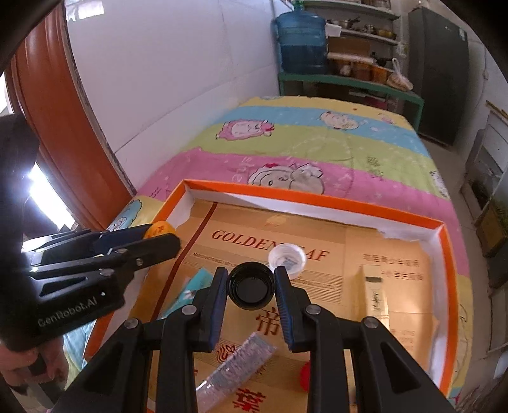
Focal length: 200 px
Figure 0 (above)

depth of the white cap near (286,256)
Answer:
about 15.8 cm
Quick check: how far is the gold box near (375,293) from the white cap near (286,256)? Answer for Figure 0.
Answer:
about 7.9 cm
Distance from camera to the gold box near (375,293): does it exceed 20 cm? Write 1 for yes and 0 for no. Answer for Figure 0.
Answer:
0
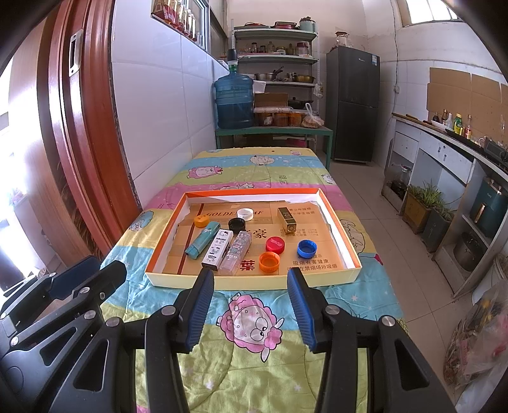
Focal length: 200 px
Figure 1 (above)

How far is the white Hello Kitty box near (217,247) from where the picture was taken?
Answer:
about 29.8 cm
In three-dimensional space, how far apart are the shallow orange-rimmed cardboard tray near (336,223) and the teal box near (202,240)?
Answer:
about 23.0 cm
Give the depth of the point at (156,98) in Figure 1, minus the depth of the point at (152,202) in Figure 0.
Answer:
18.4 cm
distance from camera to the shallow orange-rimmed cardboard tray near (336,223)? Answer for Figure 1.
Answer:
about 31.6 cm
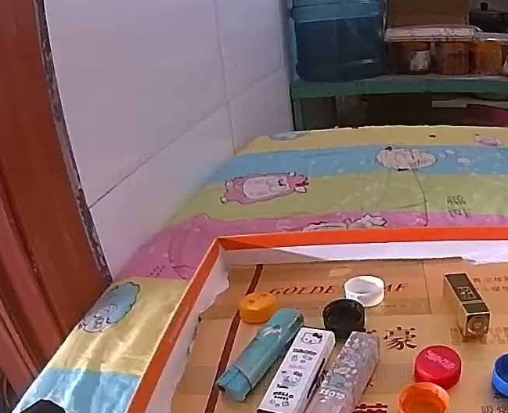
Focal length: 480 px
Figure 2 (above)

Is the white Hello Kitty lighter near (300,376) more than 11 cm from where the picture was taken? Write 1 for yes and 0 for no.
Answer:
1
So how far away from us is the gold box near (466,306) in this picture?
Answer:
about 29.6 cm
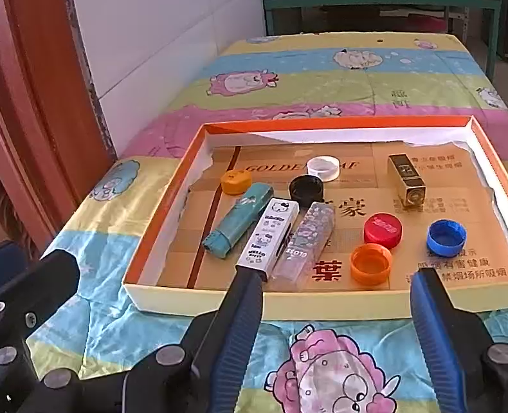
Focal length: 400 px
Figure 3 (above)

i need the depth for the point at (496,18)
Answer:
about 101.0 cm
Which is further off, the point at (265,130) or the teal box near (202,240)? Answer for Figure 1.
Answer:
the point at (265,130)
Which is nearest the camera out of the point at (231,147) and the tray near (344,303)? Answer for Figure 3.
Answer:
the tray near (344,303)
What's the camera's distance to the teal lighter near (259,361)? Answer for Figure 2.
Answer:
about 30.4 cm
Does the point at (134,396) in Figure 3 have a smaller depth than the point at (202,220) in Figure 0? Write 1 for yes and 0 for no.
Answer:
1
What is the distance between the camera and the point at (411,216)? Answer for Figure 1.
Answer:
about 105.5 cm
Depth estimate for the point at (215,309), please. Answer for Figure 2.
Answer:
about 38.7 cm
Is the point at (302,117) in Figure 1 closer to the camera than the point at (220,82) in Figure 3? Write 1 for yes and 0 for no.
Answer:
0
